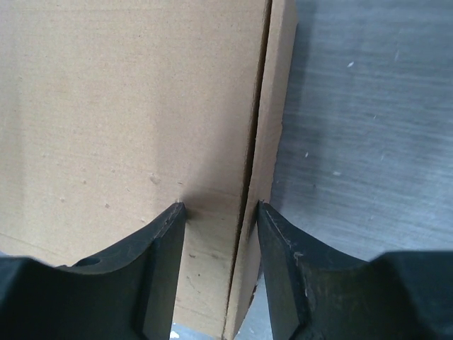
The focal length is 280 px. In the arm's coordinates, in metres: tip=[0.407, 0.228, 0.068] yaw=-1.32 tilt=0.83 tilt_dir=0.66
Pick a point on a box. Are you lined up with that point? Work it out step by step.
Box: pixel (142, 105)
Going straight down, the gripper lands at: (218, 206)
Error right in the image ~ -0.039 m
Error up in the image ~ 0.053 m
Image right, in the arm's axes = (cos(yaw), sin(yaw)) = (cos(-1.32), sin(-1.32)) = (0.248, -0.969)
Image up, in the arm's axes = (-sin(yaw), cos(yaw)) = (0.969, 0.248)
Move = error right * image right + error up * image up = -0.039 * (0.248, -0.969) + 0.053 * (0.969, 0.248) = (0.042, 0.051) m
New position = tip + move = (0.407, 0.228) + (0.042, 0.051) = (0.449, 0.279) m
Distance to move = sqrt(0.042**2 + 0.051**2) = 0.066 m
Lined up (within 0.02 m)? 0.066 >= 0.02, so no
